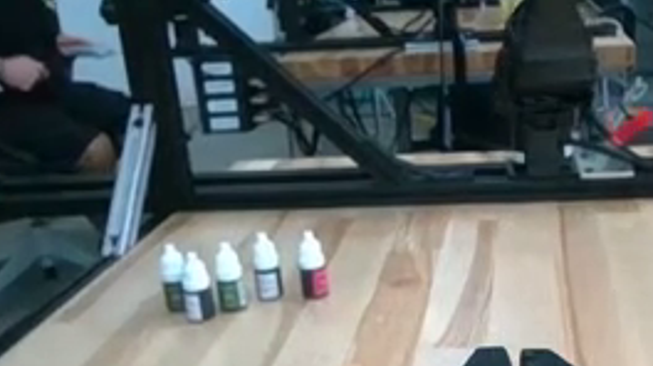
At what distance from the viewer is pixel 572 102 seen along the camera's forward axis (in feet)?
2.346

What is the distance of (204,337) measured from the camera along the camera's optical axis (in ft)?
1.795

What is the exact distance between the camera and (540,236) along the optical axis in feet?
2.147

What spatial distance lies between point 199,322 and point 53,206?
1.021 feet

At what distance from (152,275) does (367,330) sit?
0.212 m

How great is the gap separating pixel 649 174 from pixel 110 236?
481 mm

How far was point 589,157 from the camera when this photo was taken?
75.4 centimetres

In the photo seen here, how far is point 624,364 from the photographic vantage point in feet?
1.453

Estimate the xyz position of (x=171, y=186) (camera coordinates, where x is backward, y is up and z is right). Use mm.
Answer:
(-812, -5, -143)

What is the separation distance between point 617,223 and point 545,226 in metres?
0.060

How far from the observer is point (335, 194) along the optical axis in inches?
30.85

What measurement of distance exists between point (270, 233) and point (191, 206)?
11.5 cm

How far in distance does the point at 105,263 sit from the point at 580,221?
400 mm

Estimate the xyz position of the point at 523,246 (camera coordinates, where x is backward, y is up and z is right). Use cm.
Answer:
(-64.0, -5.0, 15.7)

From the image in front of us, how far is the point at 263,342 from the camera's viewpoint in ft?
1.743

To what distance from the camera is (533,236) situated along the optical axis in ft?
2.153

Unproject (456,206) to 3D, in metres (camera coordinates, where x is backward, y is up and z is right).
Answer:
(-0.751, -0.022, 0.121)

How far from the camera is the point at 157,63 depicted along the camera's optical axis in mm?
793
